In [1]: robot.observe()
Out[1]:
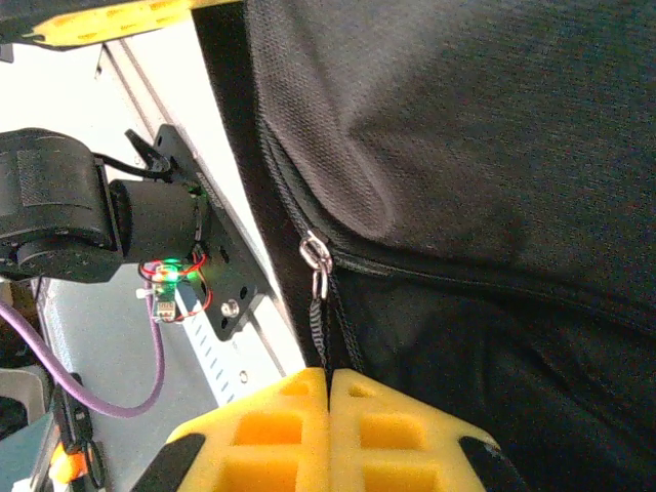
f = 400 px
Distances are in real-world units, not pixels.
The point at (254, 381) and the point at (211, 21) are 23 cm apart.
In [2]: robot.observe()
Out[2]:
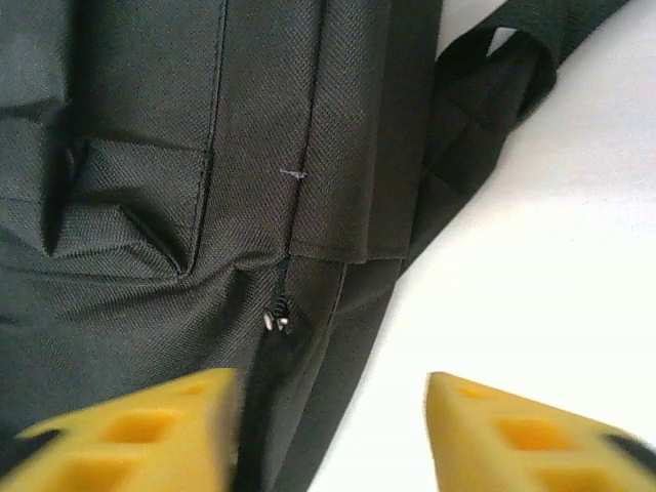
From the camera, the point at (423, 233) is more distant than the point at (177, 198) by 6 cm.
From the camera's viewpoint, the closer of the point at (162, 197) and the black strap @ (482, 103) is the point at (162, 197).
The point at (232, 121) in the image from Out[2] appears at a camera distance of 12 cm.
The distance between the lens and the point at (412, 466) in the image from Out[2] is 20 cm.
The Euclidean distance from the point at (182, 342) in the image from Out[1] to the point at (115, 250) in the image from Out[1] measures 14 cm.
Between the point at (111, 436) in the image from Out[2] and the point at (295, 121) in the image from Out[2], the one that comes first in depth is the point at (111, 436) in the image from Out[2].
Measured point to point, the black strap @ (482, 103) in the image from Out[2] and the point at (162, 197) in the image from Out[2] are 13 cm apart.
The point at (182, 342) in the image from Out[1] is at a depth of 36 cm.
